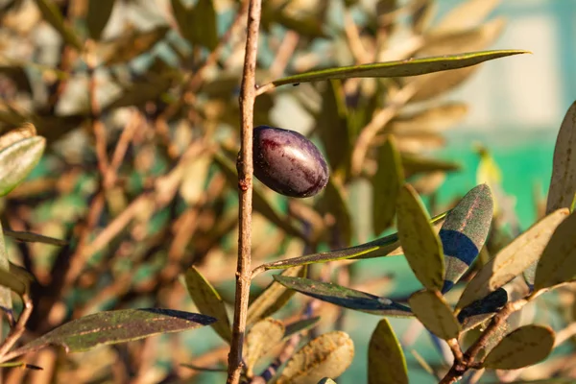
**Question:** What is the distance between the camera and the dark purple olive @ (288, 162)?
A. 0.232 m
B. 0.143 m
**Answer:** A

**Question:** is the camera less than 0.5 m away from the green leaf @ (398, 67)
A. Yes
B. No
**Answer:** A

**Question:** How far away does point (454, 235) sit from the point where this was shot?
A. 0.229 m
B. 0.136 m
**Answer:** A

